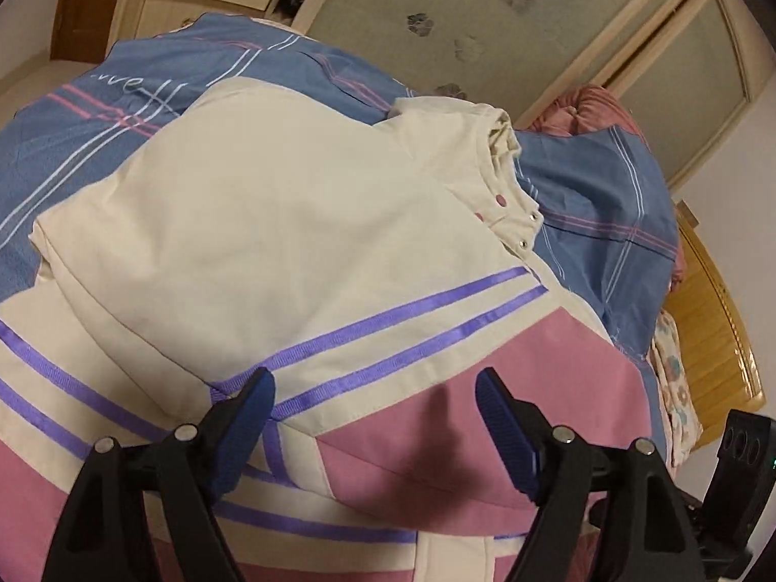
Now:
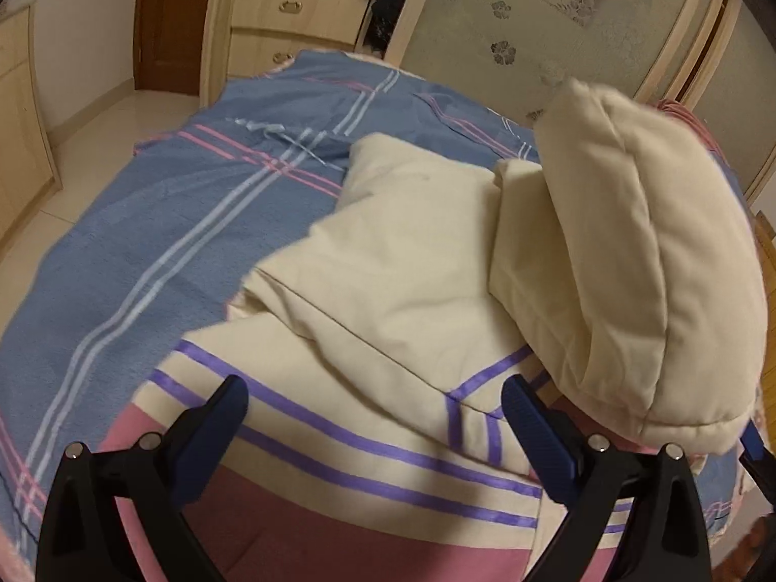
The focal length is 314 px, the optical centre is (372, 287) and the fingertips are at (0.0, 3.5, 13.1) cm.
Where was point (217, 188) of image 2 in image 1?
[63, 148]
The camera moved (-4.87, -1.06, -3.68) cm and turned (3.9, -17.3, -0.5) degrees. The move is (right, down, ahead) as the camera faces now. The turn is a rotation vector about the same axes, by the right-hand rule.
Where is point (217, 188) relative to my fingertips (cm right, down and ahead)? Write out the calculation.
Same point in image 1: (63, 148)
Lens distortion: too large to triangulate
Estimated depth ~ 23.0 cm
Right of the camera ~ -13.0 cm
Down from the camera ~ -8.3 cm
From the fingertips = (right, down, depth) - fingertips = (-13.0, -8.3, 23.0) - (0.0, 3.5, 13.1) = (-13.0, -11.8, 9.9) cm
Between the fingers? no
